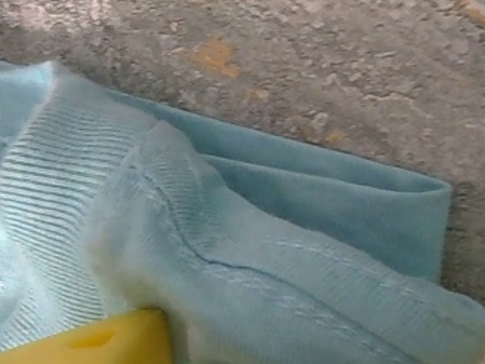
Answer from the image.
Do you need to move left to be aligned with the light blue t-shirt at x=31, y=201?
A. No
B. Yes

B. Yes

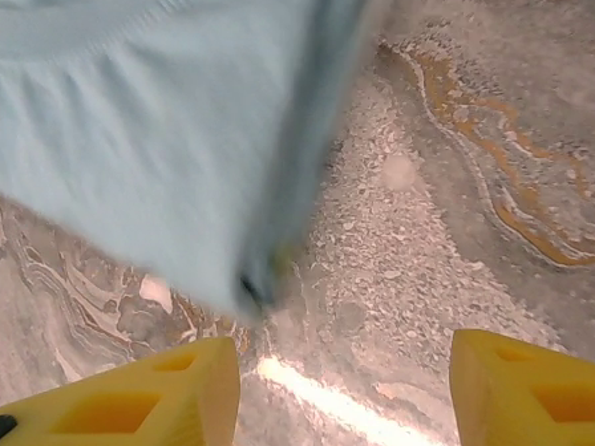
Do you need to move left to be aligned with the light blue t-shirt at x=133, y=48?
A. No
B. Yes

B. Yes

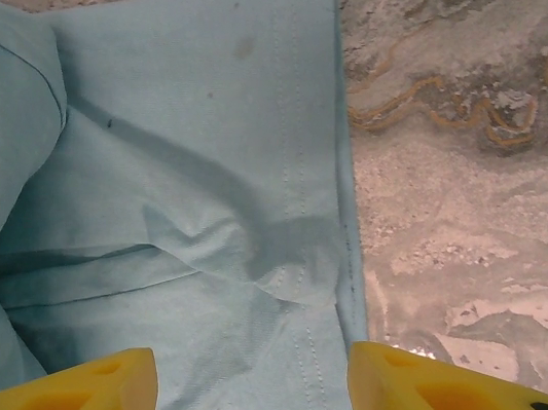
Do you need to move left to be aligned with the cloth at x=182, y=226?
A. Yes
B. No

A. Yes

